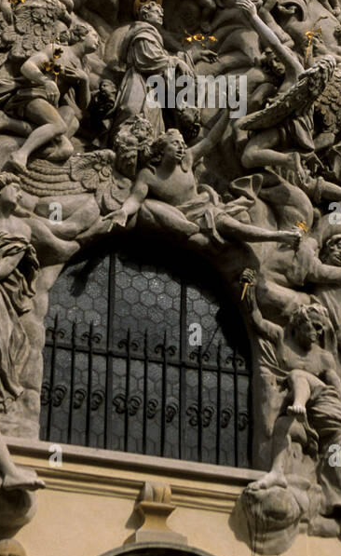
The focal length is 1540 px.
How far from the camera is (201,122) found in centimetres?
1045

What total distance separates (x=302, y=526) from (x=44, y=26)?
11.7 ft

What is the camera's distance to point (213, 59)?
424 inches

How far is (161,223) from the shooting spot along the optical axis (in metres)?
9.89

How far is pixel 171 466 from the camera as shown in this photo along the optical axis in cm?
931

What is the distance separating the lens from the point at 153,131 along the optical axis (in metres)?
9.98

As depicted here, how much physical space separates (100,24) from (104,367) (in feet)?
8.28

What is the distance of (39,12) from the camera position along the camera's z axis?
997cm

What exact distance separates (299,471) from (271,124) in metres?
2.35

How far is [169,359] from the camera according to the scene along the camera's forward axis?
32.3 ft

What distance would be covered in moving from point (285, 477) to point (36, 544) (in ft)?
5.14

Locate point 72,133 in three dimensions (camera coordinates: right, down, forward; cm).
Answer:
(-64, -93, 995)

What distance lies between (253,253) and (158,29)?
173cm

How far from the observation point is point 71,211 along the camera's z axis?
31.7ft

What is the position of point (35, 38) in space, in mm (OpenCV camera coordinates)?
(-874, -1549, 9908)

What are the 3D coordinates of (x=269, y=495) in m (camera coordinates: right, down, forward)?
(0.59, 1.29, 9.28)

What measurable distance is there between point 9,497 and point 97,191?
217 centimetres

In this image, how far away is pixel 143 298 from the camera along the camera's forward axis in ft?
32.8
